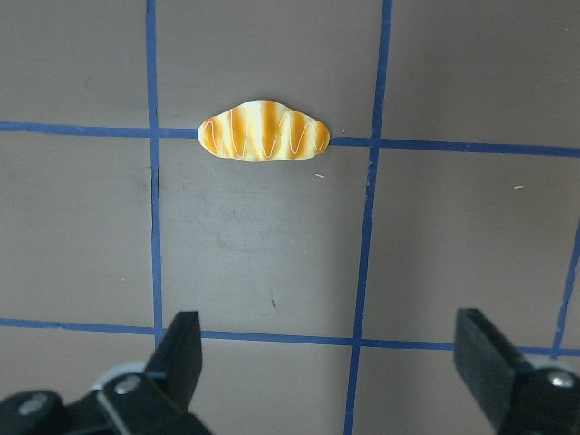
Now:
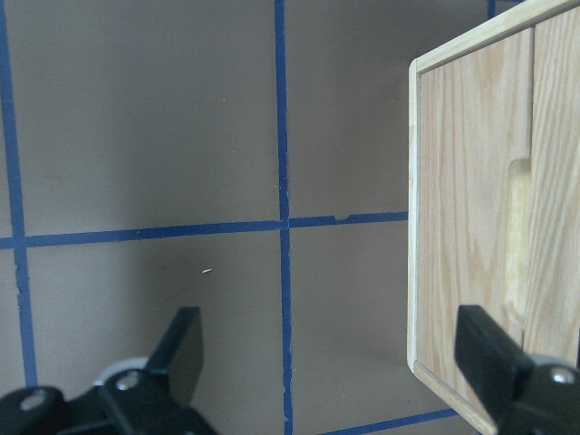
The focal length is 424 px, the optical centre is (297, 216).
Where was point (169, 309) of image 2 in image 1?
[479, 216]
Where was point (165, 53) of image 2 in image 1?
out of view
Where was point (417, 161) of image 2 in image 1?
out of view
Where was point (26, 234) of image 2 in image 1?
[381, 137]
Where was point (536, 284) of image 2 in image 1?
out of view
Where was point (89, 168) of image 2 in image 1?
[439, 85]
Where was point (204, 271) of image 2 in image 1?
[516, 187]
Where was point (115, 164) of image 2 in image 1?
[461, 83]
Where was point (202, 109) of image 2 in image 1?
[545, 37]
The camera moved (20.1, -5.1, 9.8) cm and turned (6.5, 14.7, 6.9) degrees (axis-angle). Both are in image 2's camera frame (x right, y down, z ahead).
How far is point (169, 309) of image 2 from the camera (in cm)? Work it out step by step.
Same point in image 1: (479, 216)
Lens distortion: small
Corrected for the turn = (479, 216) rotated by (-6.5, -14.7, -6.9) degrees = (363, 249)
Parallax in x = 363 - 169 = 194 px
Pixels from centre = 363 - 297 = 66 px
Depth = (focal length * move right - pixels from centre * move ahead) / parallax = (424 * 20.1 - 66 * 9.8) / 194 = (8522.4 - 646.8) / 194 = 7875.6 / 194 = 40.6 cm
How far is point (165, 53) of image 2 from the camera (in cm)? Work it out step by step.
Same point in image 1: out of view, so can't triangulate
Depth ~ 38.1 cm
